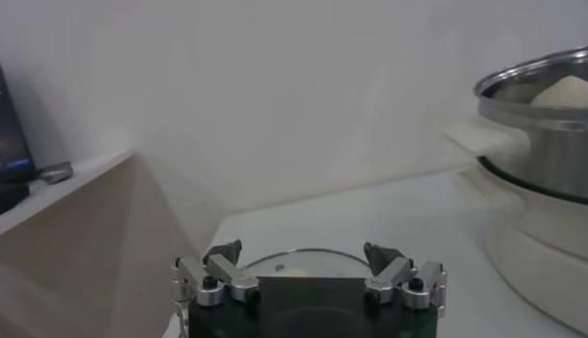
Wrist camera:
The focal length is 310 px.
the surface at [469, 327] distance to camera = 323 millimeters
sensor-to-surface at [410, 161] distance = 652 millimeters
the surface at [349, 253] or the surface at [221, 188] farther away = the surface at [221, 188]
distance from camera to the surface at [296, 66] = 608 millimeters
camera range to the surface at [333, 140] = 651 millimeters
